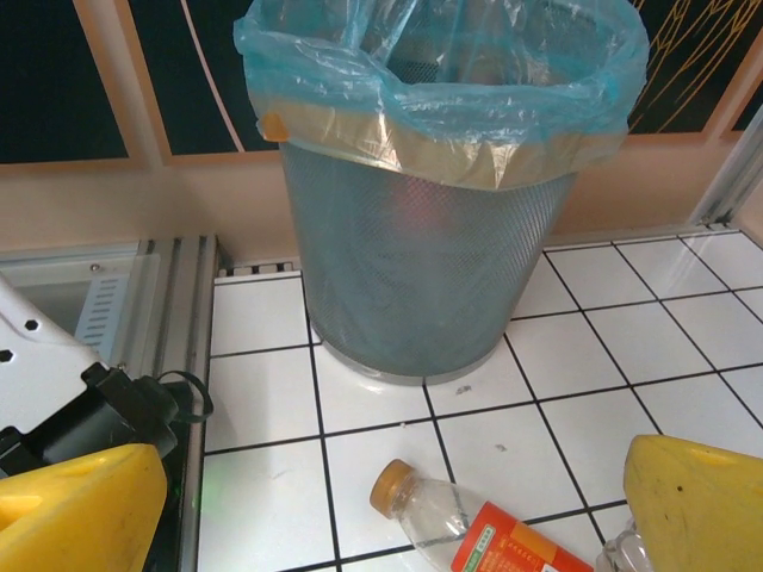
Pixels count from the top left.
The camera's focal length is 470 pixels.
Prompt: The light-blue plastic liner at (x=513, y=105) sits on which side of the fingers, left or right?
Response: Right.

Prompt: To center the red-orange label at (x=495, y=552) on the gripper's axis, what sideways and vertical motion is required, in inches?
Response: Right 2.7 in; down 8.1 in.

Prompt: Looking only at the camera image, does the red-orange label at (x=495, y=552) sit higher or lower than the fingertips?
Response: Lower.

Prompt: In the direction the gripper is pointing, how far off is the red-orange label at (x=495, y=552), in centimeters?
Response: ~12.2 cm.

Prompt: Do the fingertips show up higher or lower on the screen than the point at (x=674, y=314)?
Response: Lower.

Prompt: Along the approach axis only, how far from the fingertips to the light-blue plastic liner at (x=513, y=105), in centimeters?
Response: ~17.3 cm.

